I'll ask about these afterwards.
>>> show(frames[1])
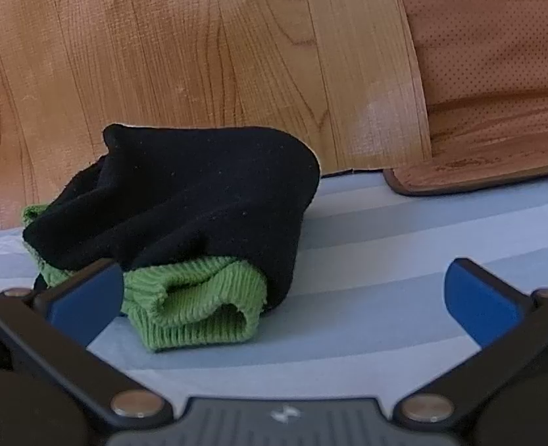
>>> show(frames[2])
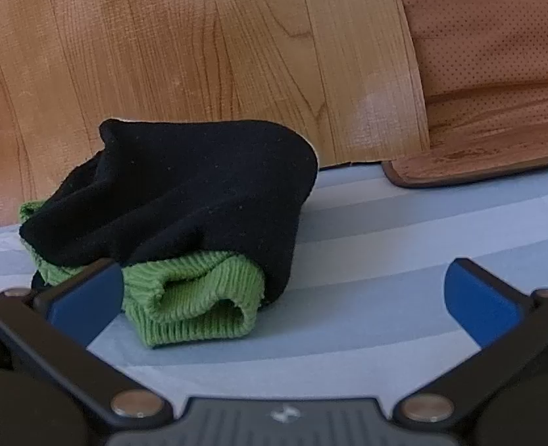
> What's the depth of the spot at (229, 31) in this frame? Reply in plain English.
Close to 18.7 inches.
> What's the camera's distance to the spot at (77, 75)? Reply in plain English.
The camera is 19.7 inches from the spot at (77, 75).
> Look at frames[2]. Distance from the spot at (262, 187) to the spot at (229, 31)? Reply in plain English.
It comes to 10.3 inches.
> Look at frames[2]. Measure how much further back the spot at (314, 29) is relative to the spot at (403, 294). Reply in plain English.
8.3 inches, approximately.
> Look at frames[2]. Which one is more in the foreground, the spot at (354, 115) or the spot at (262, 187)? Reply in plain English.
The spot at (262, 187) is nearer.
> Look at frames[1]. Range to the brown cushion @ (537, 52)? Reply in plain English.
Its depth is about 17.5 inches.
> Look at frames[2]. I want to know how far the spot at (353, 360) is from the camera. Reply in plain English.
8.6 inches.
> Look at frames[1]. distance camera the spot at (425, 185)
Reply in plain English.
Roughly 15.4 inches from the viewpoint.
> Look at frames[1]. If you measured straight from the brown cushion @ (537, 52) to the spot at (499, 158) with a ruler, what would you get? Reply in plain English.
5.9 inches or so.
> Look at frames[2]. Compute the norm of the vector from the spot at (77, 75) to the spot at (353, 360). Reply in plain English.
About 17.4 inches apart.
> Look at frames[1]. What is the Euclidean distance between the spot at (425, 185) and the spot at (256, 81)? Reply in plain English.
Best guess: 8.4 inches.
